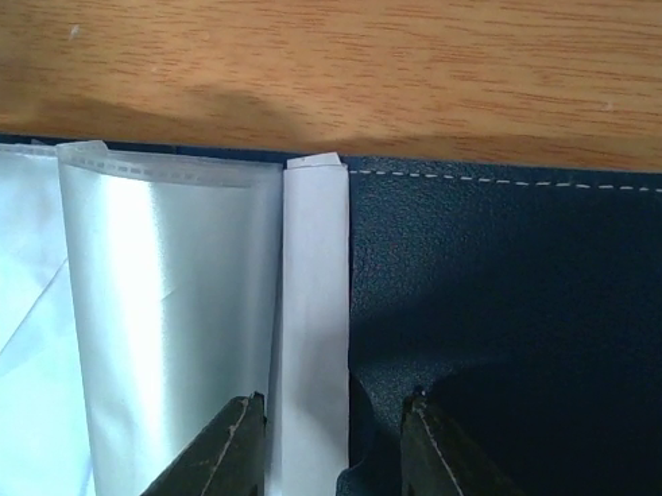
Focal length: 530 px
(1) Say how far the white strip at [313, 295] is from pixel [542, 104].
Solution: 5.5 centimetres
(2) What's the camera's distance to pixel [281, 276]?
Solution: 10.1 centimetres
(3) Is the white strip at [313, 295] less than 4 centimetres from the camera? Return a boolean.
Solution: false
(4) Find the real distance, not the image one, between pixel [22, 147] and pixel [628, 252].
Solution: 11.5 centimetres
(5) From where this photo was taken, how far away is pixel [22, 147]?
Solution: 10.6 centimetres
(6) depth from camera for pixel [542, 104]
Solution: 9.6 centimetres
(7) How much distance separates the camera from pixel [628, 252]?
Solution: 8.7 centimetres
